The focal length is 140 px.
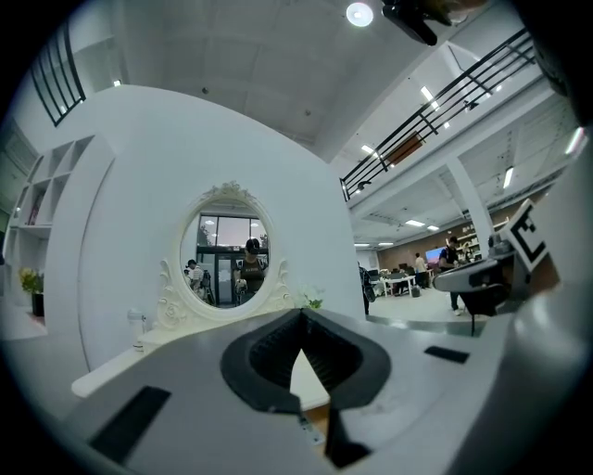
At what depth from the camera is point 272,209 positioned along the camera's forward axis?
806 millimetres

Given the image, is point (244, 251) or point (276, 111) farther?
point (276, 111)

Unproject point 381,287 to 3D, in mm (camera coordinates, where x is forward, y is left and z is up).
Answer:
(4962, -3343, -1923)

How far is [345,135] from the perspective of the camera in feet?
11.648

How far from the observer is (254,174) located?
817mm

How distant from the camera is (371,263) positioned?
5.205 m

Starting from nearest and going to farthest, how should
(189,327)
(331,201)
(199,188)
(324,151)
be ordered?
1. (189,327)
2. (199,188)
3. (331,201)
4. (324,151)

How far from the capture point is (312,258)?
836mm

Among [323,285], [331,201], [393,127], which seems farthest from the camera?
[393,127]

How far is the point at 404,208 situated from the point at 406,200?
1.687 feet

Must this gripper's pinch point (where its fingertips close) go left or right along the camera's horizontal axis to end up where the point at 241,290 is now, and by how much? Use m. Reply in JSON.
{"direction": "left", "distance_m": 0.289}

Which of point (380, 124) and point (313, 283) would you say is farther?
point (380, 124)

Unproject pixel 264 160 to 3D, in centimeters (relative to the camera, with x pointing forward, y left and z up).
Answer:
(89.2, 23.5, 55.9)

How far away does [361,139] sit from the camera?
3.754 m

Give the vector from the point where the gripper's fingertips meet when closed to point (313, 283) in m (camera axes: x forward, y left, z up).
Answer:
(0.681, -0.084, -0.205)

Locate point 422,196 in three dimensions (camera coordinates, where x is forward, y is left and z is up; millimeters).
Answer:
(2485, -2857, 986)

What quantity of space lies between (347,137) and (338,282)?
441.3 cm

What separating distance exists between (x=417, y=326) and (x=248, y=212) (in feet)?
10.135

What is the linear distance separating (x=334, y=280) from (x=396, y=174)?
8.297 feet

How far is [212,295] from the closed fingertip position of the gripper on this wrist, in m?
0.665

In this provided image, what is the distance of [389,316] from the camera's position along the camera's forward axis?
2.599m

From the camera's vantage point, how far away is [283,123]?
3.716 meters

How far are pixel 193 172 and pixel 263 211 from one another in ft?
1.593

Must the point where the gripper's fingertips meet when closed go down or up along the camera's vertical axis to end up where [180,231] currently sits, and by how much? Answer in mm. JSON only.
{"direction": "up", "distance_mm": 92}

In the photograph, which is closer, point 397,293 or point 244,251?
point 244,251

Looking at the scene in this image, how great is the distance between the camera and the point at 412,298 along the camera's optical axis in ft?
11.784

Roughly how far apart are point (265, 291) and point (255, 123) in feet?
4.323
